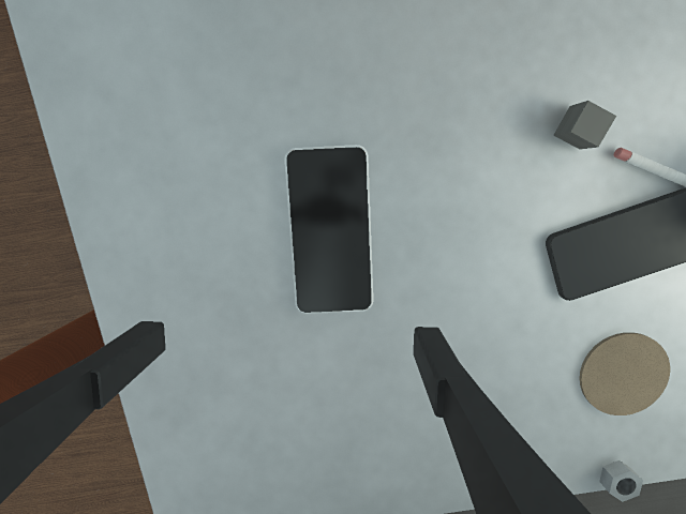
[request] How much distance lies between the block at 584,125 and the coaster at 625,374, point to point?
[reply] 10.0 inches.
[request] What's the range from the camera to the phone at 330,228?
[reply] 15.1 inches.
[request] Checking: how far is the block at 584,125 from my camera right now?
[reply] 13.7 inches.
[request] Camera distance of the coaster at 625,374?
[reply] 16.5 inches.
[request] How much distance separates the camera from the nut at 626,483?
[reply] 17.3 inches.
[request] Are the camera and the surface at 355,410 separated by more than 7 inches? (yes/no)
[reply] Yes.
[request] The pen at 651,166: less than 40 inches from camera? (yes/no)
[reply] Yes.
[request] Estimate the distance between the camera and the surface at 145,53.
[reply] 14.2 inches.
